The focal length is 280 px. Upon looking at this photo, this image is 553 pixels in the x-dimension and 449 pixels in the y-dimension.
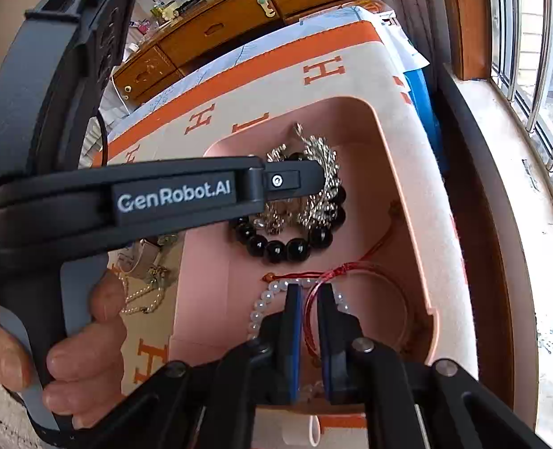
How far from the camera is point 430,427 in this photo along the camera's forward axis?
0.169ft

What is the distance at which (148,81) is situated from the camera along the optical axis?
101.8 cm

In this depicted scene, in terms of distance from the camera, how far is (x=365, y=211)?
0.163 metres

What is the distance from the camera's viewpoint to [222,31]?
81.6 centimetres

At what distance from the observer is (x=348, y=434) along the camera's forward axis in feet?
0.359

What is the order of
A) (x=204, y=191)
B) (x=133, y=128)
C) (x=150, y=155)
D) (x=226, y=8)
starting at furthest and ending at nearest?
(x=226, y=8)
(x=133, y=128)
(x=150, y=155)
(x=204, y=191)

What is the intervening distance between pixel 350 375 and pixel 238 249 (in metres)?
0.137

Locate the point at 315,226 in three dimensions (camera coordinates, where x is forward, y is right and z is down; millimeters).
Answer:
(159, 23, 1)

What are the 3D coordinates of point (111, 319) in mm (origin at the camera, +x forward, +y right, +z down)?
(91, -68, 38)

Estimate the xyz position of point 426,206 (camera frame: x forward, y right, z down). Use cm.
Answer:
(14.7, 9.0, -1.1)

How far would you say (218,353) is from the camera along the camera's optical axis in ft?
0.512

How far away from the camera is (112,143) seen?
539 millimetres

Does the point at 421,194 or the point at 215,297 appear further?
the point at 215,297

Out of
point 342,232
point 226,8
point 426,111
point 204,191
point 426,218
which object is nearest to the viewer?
point 204,191

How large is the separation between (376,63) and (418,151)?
0.430 feet

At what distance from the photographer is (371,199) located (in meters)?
0.165

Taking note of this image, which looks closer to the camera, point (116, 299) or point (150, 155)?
point (116, 299)

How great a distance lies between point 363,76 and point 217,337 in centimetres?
25.7

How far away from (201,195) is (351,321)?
6.8 centimetres

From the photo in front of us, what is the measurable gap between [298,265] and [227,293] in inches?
2.19

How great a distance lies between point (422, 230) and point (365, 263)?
40mm

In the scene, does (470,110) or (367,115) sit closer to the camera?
(367,115)

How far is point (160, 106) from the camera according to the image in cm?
46.7
